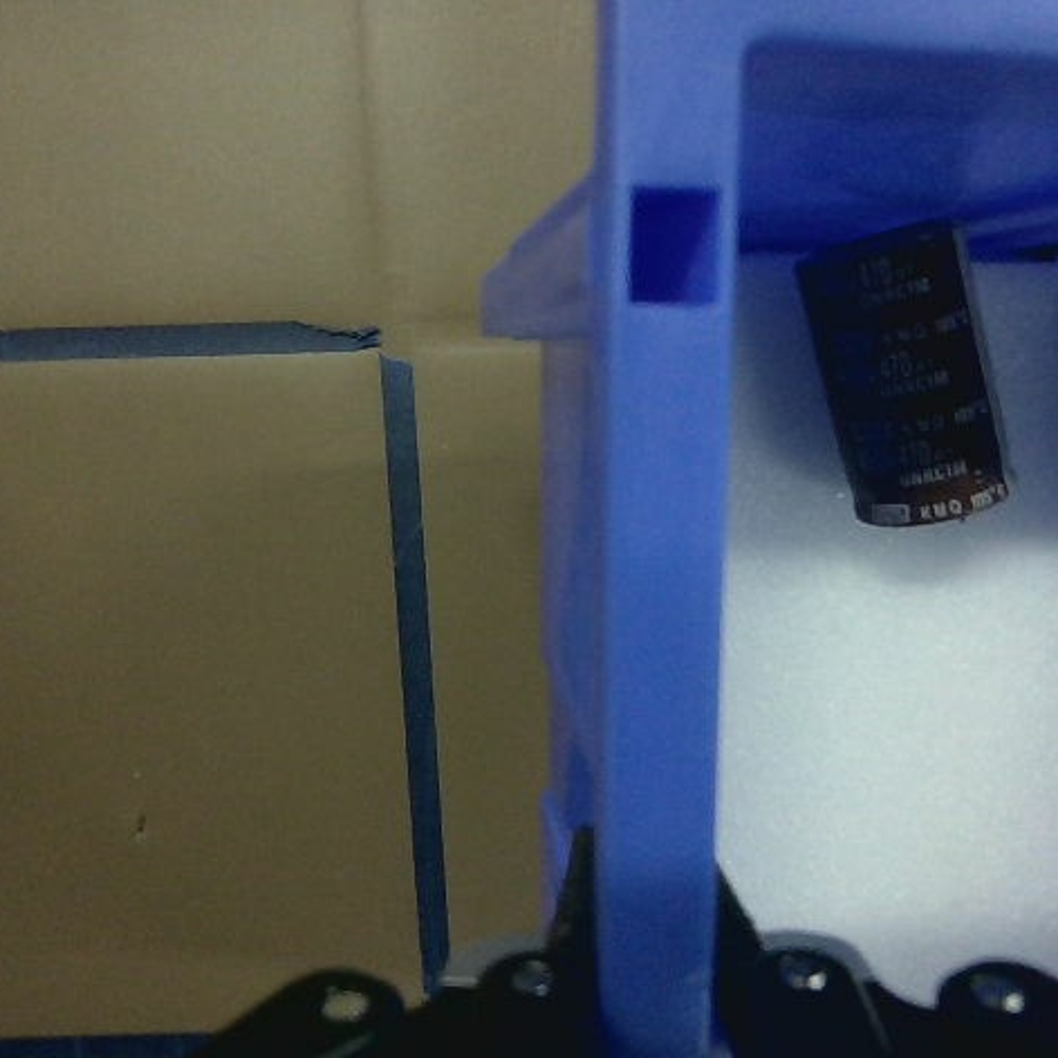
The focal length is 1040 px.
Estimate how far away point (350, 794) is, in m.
0.35
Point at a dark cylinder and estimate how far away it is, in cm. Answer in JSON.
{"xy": [906, 375], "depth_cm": 22.1}
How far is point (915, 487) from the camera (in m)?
0.23
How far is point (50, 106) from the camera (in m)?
0.32
